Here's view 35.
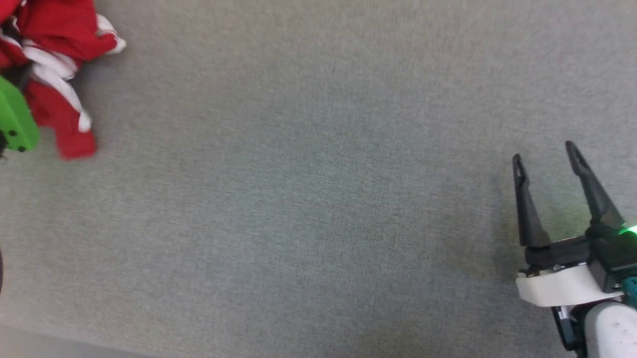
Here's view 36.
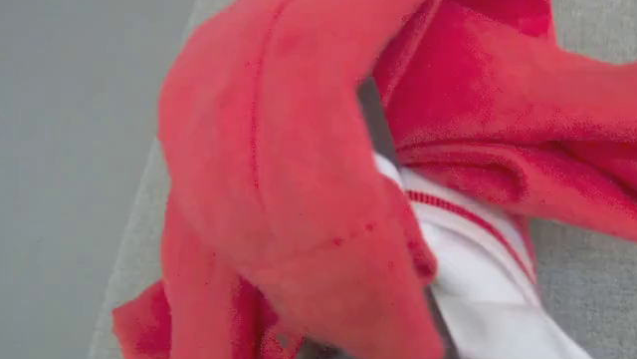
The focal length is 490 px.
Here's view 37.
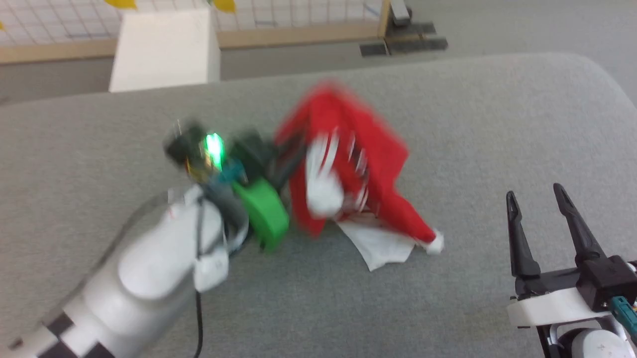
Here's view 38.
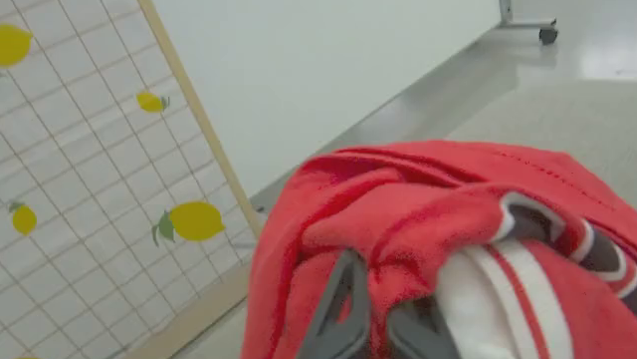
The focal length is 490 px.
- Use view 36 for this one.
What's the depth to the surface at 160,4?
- 30.2 inches
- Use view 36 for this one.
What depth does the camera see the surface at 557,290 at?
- 5.7 inches
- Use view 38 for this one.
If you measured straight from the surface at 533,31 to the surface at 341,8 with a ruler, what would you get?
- 33.3 inches
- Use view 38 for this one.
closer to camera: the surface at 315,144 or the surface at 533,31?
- the surface at 315,144
